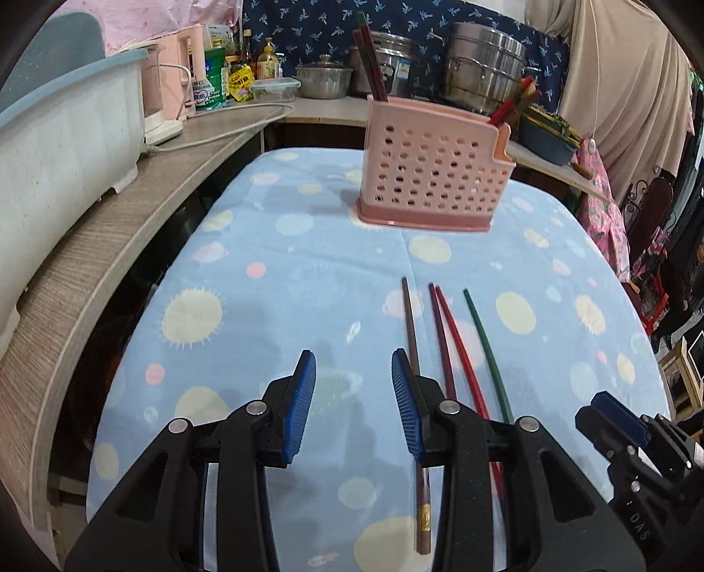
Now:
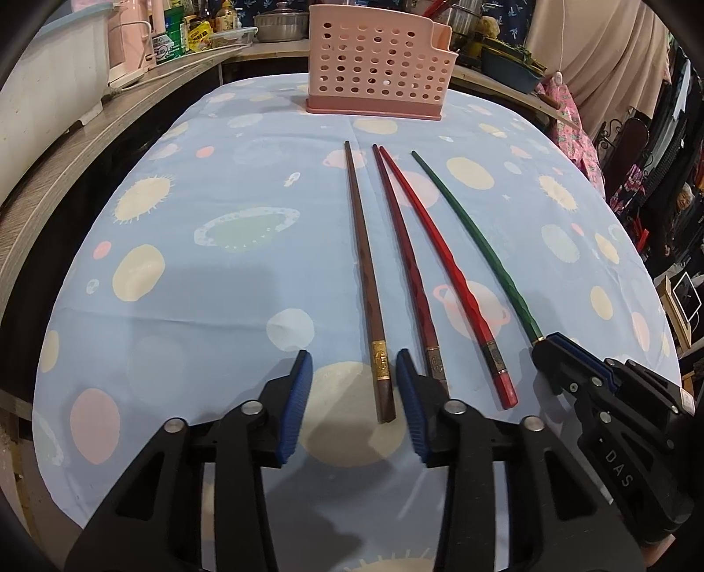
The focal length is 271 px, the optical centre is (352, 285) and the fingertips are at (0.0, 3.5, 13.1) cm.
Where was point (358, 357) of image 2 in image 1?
[406, 512]
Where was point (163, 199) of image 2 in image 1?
[216, 330]
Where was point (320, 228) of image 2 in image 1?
[382, 398]
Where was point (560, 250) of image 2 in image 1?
[582, 387]
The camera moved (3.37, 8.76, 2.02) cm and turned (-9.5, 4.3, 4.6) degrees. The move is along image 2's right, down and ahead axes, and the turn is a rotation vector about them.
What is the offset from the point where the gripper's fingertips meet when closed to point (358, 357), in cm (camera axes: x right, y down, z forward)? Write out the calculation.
Same point in image 1: (406, 512)
Lens distortion: too large to triangulate
Depth ≈ 13.2 cm
Right of the camera = (x - centre x) * depth / focal length = (358 - 352) * 13.2 / 271 = 0.3 cm
Down from the camera = (y - centre y) * depth / focal length = (357 - 285) * 13.2 / 271 = 3.5 cm
From the fingertips = (right, down, depth) - fingertips = (0.3, 3.5, 13.2) - (0.0, 3.5, 13.1) = (0.3, 0.0, 0.1) cm
Between the fingers? yes
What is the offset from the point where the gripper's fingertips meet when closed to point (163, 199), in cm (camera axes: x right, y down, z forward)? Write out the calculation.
Same point in image 1: (216, 330)
Lens distortion: too large to triangulate
Depth ≈ 18.3 cm
Right of the camera ≈ -16.3 cm
Down from the camera ≈ -7.3 cm
From the fingertips = (right, down, depth) - fingertips = (-16.3, -7.3, 18.3) - (0.0, 3.5, 13.1) = (-16.3, -10.8, 5.2) cm
Between the fingers? no
